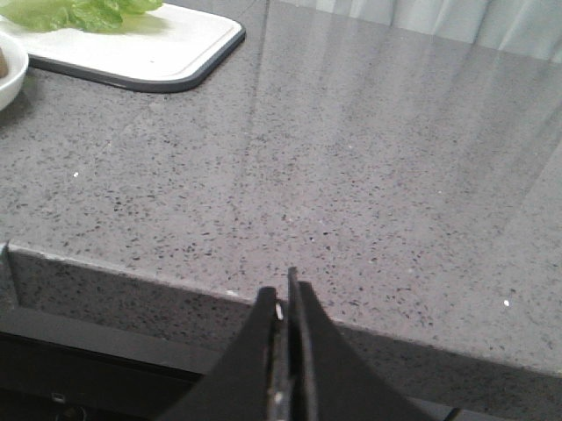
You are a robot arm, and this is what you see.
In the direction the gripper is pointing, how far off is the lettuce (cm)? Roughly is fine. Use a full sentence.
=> The lettuce lies ahead of the gripper tips, along the gripper axis, by 30 centimetres.
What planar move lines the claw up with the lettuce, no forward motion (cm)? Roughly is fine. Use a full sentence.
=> The gripper is lined up with the lettuce once it moves 21 centimetres to the left and 9 centimetres up.
